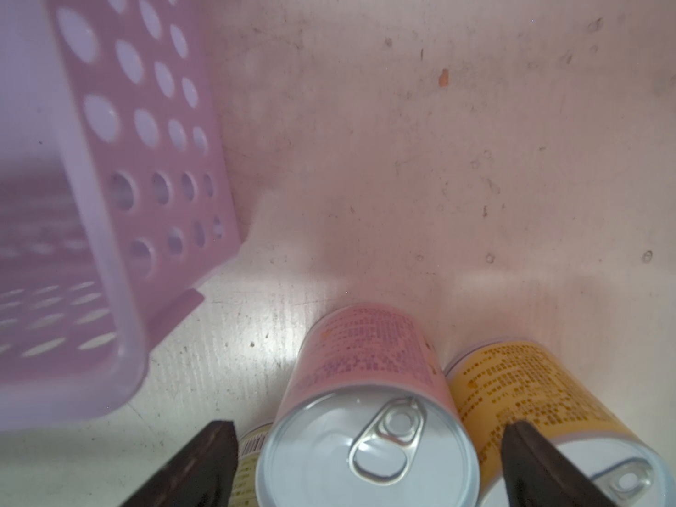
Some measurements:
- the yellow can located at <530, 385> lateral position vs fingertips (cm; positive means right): 6.5
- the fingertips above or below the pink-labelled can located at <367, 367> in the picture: below
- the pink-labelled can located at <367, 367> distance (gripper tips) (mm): 21
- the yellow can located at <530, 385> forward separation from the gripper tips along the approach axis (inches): 1.3
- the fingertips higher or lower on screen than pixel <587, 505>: higher
